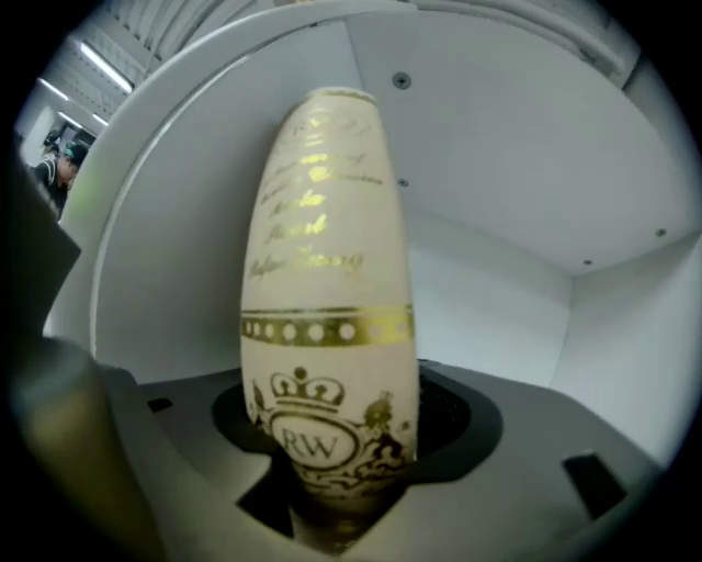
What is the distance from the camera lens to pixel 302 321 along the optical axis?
5.4 cm

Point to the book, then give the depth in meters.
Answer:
(330, 276), 0.058 meters

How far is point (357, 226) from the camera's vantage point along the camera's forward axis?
0.203ft

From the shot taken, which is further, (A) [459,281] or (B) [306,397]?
(A) [459,281]

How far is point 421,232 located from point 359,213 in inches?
8.18

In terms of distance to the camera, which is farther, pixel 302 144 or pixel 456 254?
pixel 456 254

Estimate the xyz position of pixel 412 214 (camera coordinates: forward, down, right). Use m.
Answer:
(0.241, -0.103, 0.095)

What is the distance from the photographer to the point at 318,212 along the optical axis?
2.41 inches

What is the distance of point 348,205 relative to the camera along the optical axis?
63 millimetres

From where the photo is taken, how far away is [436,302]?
21.8 cm

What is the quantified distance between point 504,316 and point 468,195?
17.6 cm

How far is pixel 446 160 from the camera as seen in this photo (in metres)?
0.138

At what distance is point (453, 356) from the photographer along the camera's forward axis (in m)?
0.199

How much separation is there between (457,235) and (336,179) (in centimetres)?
23.0

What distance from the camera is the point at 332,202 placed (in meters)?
0.062

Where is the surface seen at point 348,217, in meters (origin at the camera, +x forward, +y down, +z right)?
(0.062, -0.024, -0.002)

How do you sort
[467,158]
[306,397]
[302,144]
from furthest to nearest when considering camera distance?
[467,158] → [302,144] → [306,397]

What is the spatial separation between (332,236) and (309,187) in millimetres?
26
